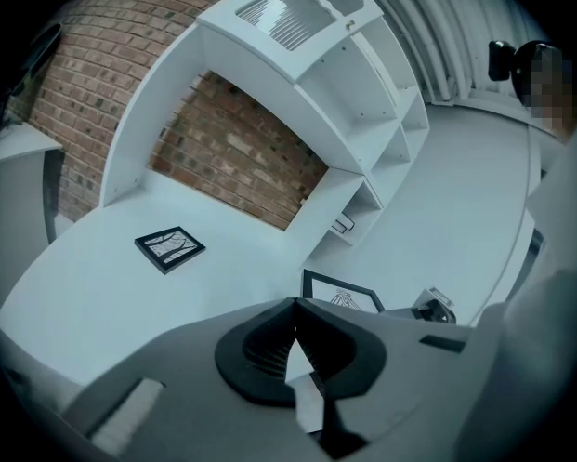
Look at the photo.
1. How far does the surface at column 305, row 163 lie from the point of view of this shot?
About 71 centimetres.
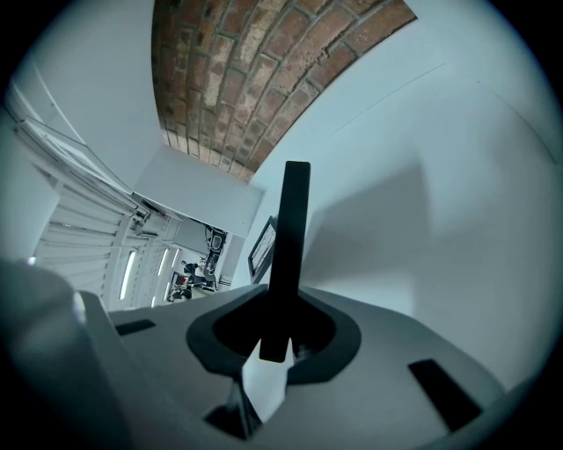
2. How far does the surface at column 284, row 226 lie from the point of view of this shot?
About 8 centimetres.
